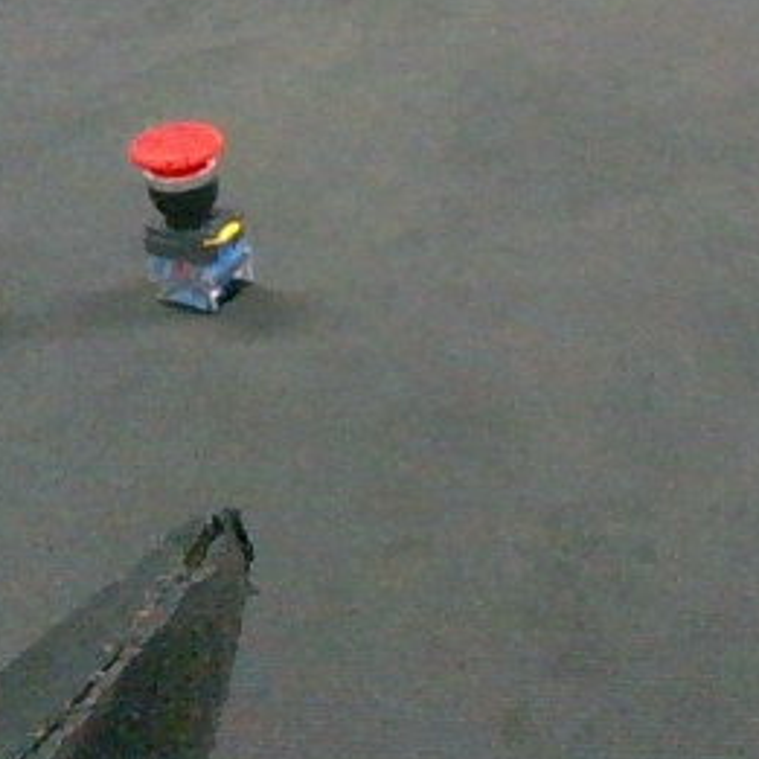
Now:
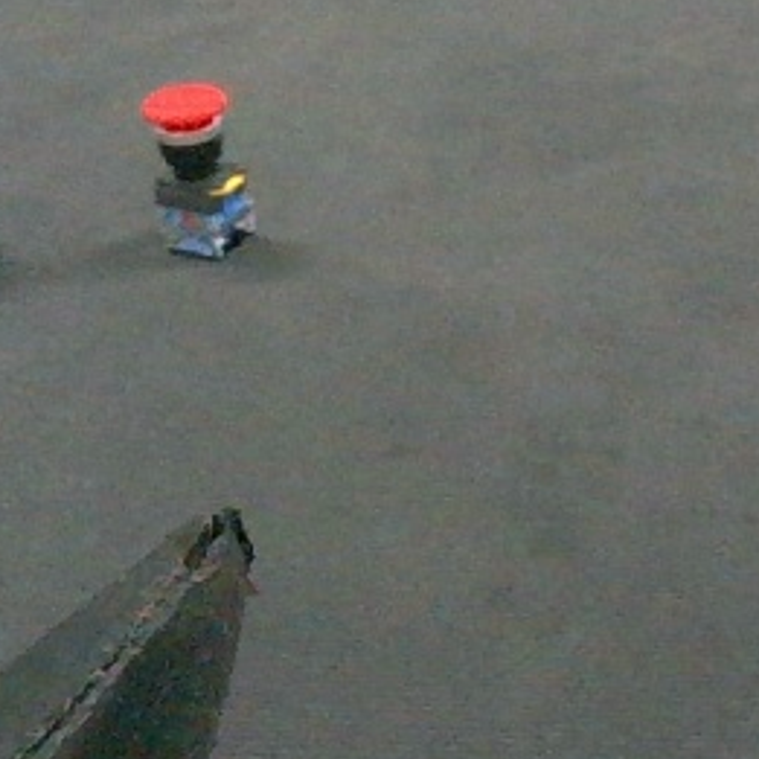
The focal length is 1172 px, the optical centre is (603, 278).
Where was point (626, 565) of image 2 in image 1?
[659, 688]
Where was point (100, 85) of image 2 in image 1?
[96, 112]
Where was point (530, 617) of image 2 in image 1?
[551, 754]
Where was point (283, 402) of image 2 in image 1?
[279, 483]
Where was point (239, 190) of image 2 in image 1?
[236, 238]
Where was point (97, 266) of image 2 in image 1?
[82, 319]
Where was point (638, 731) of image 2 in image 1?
out of view
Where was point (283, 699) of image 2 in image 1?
out of view
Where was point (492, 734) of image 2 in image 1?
out of view
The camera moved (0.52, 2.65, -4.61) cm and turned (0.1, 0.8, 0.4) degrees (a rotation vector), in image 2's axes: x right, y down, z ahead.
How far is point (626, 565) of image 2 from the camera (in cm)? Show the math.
Same point in image 1: (659, 688)
Lens distortion: small
Corrected for the turn = (659, 688) rotated by (-0.1, -0.8, -0.4) degrees = (646, 690)
Parallax in y = 690 - 565 = 125 px
Pixels from centre = 690 - 278 = 412 px
Depth = (focal length * move down - pixels from centre * move ahead) / parallax = (1172 * 2.65 - 412 * (-4.61)) / 125 = (3105.8 - (-1899.32)) / 125 = 5005.12 / 125 = 40.0 cm
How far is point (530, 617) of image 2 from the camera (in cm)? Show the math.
Same point in image 1: (551, 754)
Lens distortion: small
Corrected for the turn = (551, 754) rotated by (-0.1, -0.8, -0.4) degrees = (538, 757)
Parallax in y = 757 - 617 = 140 px
Pixels from centre = 757 - 278 = 479 px
Depth = (focal length * move down - pixels from centre * move ahead) / parallax = (1172 * 2.65 - 479 * (-4.61)) / 140 = (3105.8 - (-2208.19)) / 140 = 5313.99 / 140 = 38.0 cm
